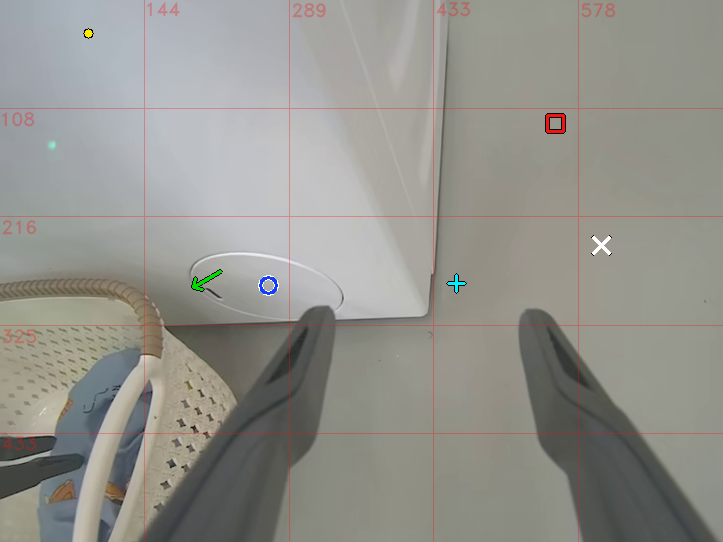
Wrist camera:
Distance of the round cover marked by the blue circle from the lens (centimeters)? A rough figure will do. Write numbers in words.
Thirty-two centimetres

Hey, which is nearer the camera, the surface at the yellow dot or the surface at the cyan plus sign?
The surface at the yellow dot

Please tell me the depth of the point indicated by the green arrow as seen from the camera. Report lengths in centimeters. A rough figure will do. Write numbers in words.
Thirty-four centimetres

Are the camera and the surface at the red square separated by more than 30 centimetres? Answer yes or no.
Yes

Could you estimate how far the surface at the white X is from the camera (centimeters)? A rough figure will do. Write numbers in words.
Thirty-four centimetres

